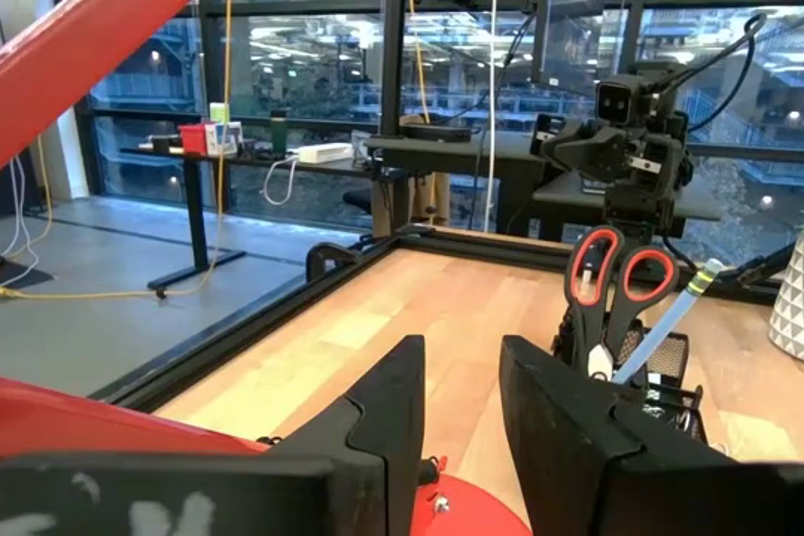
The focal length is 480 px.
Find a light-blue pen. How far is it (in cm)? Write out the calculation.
Pixel: (710, 268)
Opposite edges: (618, 383), (718, 261)
Size in the image = √((718 − 618)² + (383 − 261)²) = 158 px
Physical size ≈ 8.4 cm
Depth = focal length × physical size / size in the image = 480 × 8.4 / 158 = 25.5 cm
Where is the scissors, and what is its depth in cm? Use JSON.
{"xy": [599, 341], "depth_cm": 34.3}
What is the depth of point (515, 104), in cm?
297.7
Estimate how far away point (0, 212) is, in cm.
372.0
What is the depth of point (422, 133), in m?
1.20
